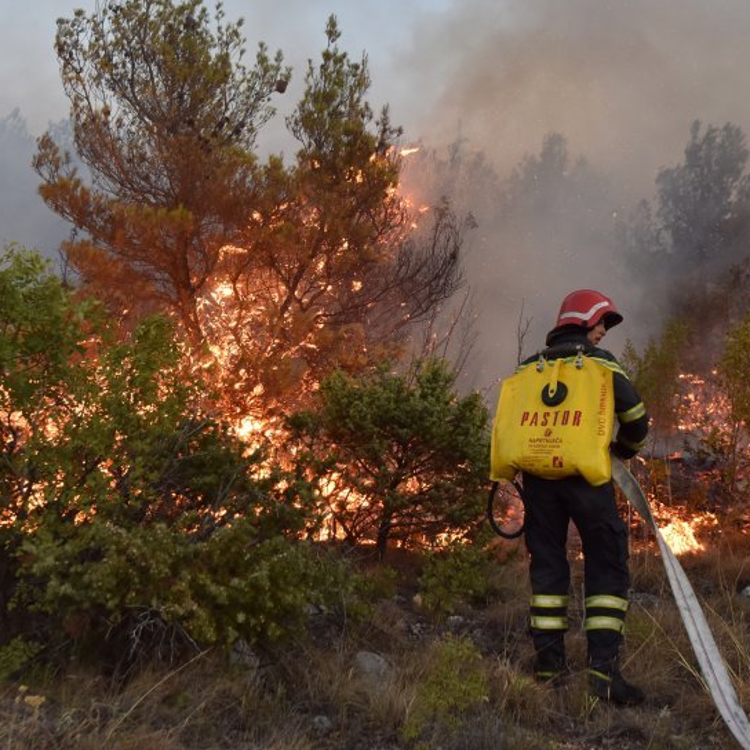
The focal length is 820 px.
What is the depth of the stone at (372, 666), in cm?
409.4
